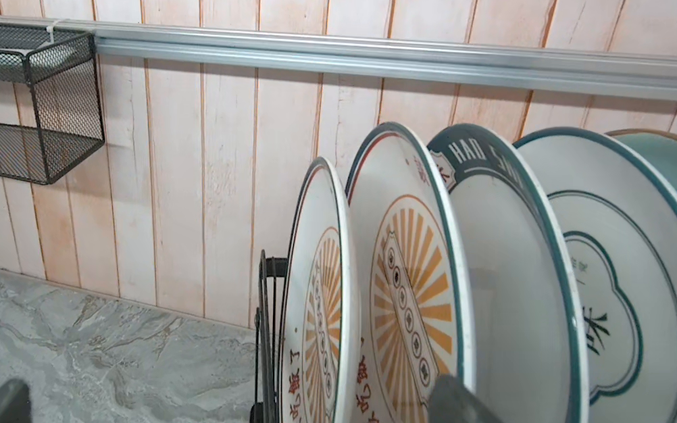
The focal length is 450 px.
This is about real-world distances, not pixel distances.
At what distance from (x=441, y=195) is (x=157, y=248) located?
52.9 cm

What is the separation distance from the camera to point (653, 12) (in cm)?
45.6

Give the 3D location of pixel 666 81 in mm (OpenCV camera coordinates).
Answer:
(264, -107, 446)

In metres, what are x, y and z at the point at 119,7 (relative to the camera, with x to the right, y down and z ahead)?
(-0.259, -0.226, 0.473)

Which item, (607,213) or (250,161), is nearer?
(607,213)

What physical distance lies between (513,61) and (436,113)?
0.096 m

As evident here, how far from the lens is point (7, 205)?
61.8cm

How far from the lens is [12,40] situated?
443 millimetres

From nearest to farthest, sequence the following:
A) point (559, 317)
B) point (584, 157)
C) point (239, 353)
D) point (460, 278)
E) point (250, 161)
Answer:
point (460, 278) < point (559, 317) < point (584, 157) < point (250, 161) < point (239, 353)

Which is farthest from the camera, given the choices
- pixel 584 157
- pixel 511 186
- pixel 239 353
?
pixel 239 353

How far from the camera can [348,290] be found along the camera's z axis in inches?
7.63

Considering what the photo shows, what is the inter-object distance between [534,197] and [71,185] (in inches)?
23.84

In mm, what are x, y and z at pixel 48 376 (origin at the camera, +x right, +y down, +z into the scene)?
(-363, 195, 528)

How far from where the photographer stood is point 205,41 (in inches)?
17.57

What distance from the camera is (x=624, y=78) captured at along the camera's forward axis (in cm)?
44.5

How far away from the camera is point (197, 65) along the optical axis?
1.654ft

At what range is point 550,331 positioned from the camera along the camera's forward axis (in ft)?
0.712

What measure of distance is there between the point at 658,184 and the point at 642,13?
0.306 m

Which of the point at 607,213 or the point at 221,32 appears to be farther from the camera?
the point at 221,32

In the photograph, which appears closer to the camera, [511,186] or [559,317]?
[559,317]

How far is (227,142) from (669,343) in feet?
1.413

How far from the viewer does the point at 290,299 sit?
0.350 m

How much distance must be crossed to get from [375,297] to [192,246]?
377 mm
